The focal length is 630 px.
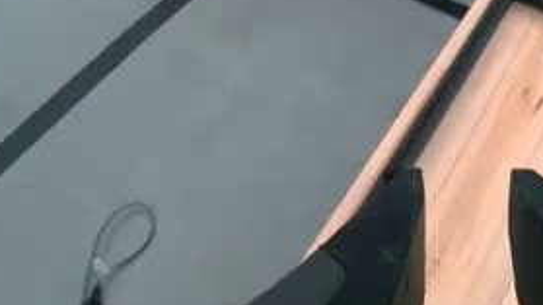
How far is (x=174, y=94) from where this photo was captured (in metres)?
1.774

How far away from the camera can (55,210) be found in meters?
1.622

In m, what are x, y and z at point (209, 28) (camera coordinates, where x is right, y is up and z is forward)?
(-0.174, 0.365, 1.895)

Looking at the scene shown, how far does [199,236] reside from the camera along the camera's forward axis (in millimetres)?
1539

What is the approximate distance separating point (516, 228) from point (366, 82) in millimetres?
1658

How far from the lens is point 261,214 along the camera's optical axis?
155.0cm

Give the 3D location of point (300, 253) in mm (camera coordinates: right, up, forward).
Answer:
(73, -229, 1485)

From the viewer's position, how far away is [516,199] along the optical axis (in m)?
0.095

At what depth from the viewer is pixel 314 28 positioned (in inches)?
73.08

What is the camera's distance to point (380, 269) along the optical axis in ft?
0.230

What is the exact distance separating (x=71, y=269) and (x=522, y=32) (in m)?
1.172

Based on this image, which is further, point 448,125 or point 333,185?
point 333,185

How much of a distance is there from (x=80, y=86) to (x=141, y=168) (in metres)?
0.332

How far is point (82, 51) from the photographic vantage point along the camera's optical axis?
189.0 centimetres

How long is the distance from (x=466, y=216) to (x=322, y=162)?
1.027m

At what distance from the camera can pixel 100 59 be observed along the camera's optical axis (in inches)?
73.69

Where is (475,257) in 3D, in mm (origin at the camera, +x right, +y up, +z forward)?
(184, -97, 557)

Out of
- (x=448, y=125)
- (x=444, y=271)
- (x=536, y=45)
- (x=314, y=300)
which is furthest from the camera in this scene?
(x=536, y=45)

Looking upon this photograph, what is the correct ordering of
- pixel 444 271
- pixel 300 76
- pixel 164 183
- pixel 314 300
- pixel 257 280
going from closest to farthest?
pixel 314 300, pixel 444 271, pixel 257 280, pixel 164 183, pixel 300 76

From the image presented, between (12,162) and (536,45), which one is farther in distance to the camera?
(12,162)

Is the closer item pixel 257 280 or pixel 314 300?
pixel 314 300

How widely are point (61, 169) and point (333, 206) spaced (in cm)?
66.8
